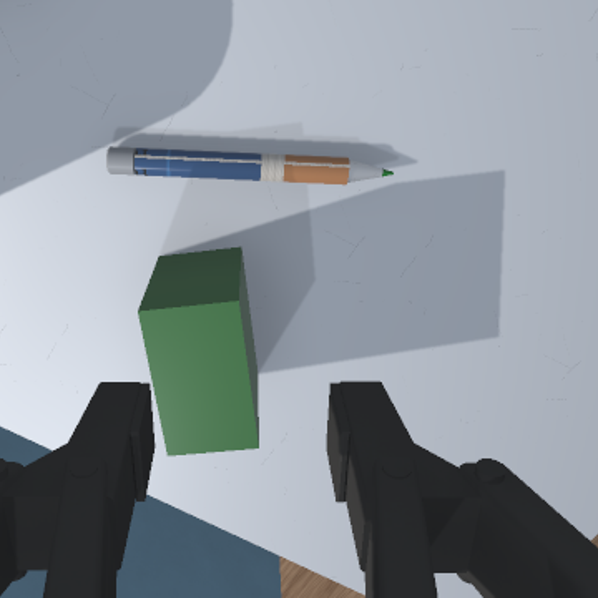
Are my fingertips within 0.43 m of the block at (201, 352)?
Yes
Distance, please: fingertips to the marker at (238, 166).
Approximately 0.219 m
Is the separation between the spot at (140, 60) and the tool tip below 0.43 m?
Yes
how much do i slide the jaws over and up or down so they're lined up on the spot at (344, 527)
Right 0.074 m, then down 0.255 m
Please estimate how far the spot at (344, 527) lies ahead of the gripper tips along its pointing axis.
Approximately 0.224 m
